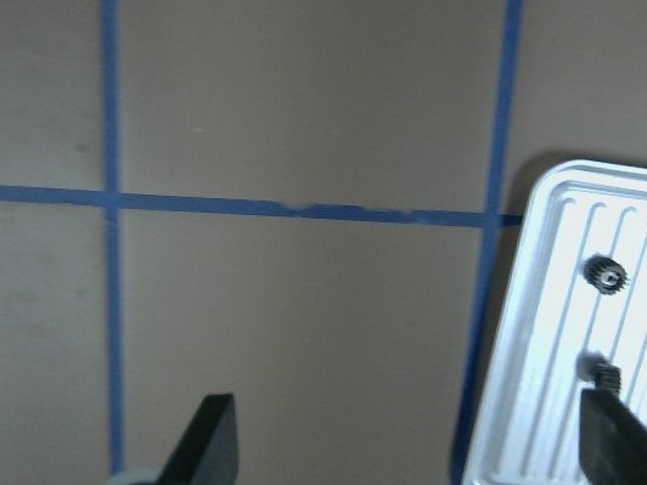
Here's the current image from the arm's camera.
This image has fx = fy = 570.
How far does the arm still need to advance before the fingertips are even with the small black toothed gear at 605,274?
about 195 millimeters
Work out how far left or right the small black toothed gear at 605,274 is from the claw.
right 139 millimeters
